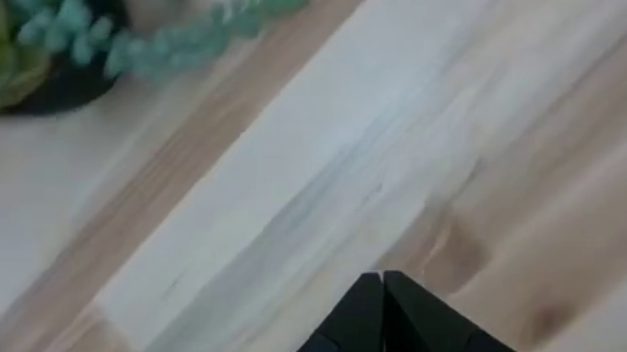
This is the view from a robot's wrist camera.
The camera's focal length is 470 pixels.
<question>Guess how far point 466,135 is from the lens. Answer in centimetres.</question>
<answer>21.6 centimetres.</answer>
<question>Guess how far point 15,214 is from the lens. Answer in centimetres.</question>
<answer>29.2 centimetres.</answer>
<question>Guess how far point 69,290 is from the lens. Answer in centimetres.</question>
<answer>27.8 centimetres.</answer>
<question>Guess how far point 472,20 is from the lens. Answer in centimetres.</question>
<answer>21.8 centimetres.</answer>
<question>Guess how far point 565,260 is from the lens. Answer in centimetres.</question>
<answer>20.1 centimetres.</answer>
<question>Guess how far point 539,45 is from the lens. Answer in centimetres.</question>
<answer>20.9 centimetres.</answer>
